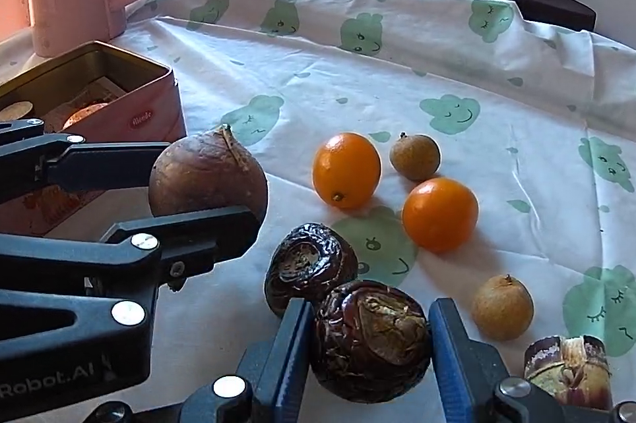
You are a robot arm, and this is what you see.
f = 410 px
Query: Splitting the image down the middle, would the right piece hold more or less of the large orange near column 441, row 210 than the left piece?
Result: more
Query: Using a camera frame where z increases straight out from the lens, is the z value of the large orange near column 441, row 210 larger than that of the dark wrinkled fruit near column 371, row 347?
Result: yes
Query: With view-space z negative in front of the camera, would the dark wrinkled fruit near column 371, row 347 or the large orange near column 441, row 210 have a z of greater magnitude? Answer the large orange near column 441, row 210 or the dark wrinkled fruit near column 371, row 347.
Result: the large orange
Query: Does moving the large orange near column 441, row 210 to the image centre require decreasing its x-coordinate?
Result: yes
